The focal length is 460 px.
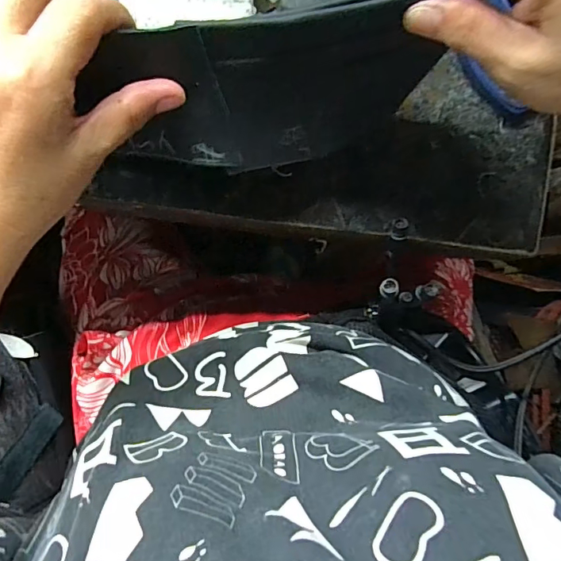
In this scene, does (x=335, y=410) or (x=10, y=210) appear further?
(x=335, y=410)

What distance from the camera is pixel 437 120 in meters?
0.34

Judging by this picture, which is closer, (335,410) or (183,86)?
(183,86)

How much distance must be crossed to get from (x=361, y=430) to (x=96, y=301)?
0.976 feet

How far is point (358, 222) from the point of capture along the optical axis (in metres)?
0.32

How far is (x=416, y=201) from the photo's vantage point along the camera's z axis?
0.33 m

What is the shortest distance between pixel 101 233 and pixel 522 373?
0.82 m

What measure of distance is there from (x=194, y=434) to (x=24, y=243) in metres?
0.15

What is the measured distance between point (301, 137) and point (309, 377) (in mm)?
152

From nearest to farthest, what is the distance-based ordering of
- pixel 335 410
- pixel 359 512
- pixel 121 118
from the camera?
pixel 121 118, pixel 359 512, pixel 335 410

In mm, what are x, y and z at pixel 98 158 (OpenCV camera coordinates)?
(-85, -57, 204)

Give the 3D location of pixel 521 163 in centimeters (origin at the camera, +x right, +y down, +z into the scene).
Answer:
(17.0, -8.4, 35.2)

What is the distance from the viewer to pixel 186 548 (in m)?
0.20

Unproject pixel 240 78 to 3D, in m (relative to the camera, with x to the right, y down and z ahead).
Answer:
(-0.021, -0.097, 0.219)

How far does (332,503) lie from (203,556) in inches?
2.70

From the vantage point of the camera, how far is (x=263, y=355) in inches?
12.58

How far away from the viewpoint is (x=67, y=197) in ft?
0.65

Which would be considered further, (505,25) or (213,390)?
(213,390)

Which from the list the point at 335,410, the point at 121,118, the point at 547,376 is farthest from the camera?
the point at 547,376

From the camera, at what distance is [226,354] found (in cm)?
32.2

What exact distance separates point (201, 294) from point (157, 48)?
0.963ft

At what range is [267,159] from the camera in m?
0.26

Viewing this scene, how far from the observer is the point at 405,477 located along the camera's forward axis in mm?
226
